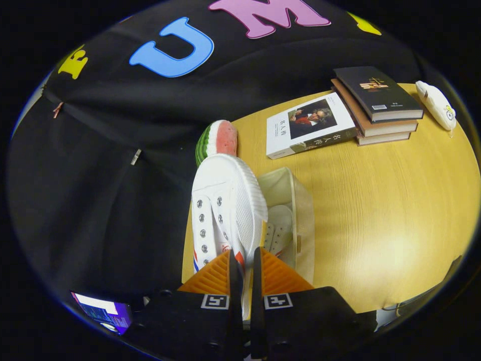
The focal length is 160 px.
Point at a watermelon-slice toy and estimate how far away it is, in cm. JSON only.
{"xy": [218, 141], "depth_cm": 52.0}
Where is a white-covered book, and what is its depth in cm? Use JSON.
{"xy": [307, 125], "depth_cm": 41.1}
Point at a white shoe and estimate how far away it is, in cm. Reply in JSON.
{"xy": [224, 210], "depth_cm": 15.0}
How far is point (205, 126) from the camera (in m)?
0.805
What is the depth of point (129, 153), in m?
0.823
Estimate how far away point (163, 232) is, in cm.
89.2
